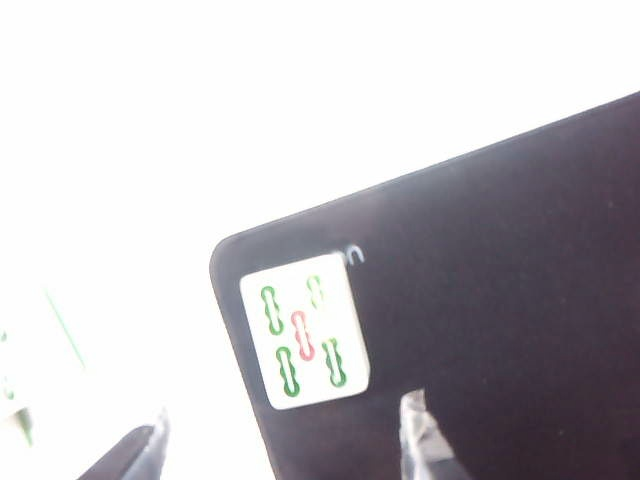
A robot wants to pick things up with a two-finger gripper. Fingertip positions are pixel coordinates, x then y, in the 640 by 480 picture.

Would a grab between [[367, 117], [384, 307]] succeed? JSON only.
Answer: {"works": false, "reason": "finger_hits_object"}

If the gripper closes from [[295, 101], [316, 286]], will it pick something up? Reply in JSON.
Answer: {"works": false, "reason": "finger_hits_object"}

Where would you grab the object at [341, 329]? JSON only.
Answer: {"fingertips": [[241, 338], [394, 304]]}

